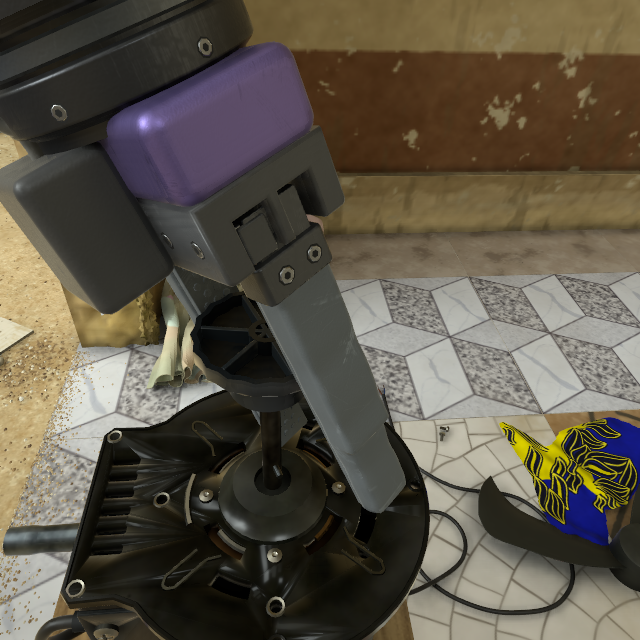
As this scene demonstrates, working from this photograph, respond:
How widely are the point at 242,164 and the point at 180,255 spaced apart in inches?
1.17

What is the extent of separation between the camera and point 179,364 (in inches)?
35.71

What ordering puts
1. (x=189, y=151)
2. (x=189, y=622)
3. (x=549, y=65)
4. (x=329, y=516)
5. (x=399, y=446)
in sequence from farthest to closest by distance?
(x=549, y=65), (x=399, y=446), (x=329, y=516), (x=189, y=622), (x=189, y=151)

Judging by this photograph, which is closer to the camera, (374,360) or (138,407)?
(138,407)

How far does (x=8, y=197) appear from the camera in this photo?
11.8 cm

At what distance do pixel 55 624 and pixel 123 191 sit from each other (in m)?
0.202

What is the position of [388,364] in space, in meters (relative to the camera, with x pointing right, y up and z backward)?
(0.124, -0.080, -0.970)

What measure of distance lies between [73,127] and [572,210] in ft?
4.707

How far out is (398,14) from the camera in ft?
3.455

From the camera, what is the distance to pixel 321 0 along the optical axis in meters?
1.025

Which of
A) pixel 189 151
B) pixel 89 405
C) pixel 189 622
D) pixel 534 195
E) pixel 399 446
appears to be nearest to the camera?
pixel 189 151

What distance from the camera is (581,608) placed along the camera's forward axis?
0.648m

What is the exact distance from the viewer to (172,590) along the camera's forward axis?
7.99 inches

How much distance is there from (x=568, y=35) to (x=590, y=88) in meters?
0.135

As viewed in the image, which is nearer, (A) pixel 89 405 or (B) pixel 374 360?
(A) pixel 89 405

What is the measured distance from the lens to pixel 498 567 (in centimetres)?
68.5

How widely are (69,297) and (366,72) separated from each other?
0.735 meters

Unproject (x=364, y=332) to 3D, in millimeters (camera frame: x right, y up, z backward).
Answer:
(86, -24, -1037)

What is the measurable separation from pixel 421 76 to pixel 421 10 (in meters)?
0.123

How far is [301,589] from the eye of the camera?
0.205 meters

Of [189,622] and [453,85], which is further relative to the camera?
[453,85]

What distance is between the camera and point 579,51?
44.45 inches

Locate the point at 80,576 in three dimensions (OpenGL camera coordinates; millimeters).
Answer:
(-92, -98, -206)
